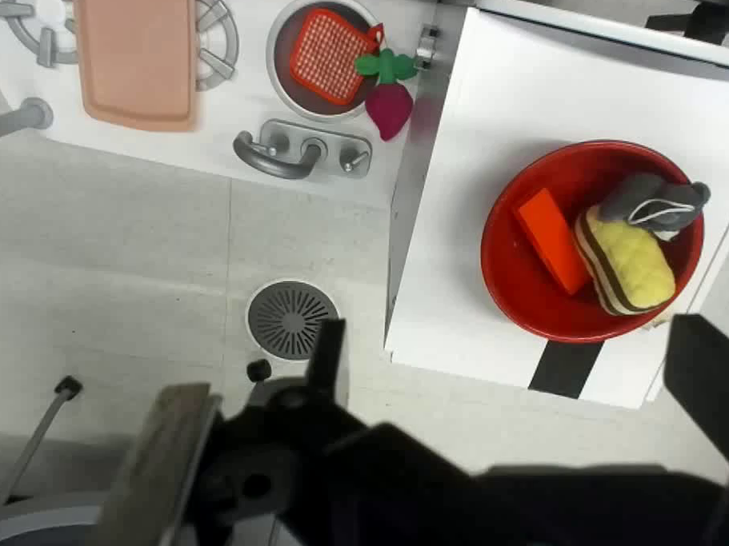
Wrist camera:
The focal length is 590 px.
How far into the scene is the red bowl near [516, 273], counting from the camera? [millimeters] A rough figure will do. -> Close to 478 millimeters.
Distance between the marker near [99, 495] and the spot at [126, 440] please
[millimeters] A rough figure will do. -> I don't see any marker in this image.
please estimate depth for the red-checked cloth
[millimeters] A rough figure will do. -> 817 millimeters or so.
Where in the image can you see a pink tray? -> [136, 61]
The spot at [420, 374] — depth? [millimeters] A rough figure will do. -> Somewhere near 1589 millimeters.
